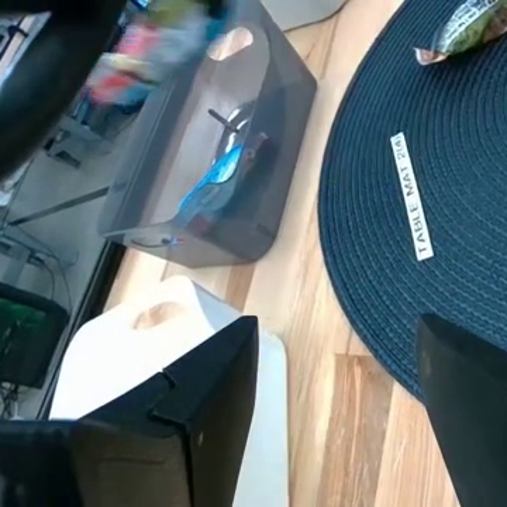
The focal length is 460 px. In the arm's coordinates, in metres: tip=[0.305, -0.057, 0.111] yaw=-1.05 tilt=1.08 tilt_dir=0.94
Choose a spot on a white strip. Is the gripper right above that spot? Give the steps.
White strip: at (399, 142)
Going straight down, the gripper lands at: (505, 435)
Offset right in the image ≈ -0.020 m
Offset up in the image ≈ 0.186 m
Image right, in the arm's axes = (cos(yaw), sin(yaw)) = (cos(-1.05), sin(-1.05)) = (0.498, -0.867)
Image up, in the arm's axes = (-sin(yaw), cos(yaw)) = (0.867, 0.498)
Move = offset right × image right + offset up × image up = -0.020 × (0.498, -0.867) + 0.186 × (0.867, 0.498) = (0.151, 0.110) m
New position = tip + move = (0.305, -0.057) + (0.151, 0.110) = (0.456, 0.053) m
Length of the move = √(0.151² + 0.110²) = 0.187 m
Lined up (within 0.02 m)? 0.187 ≥ 0.02, so no
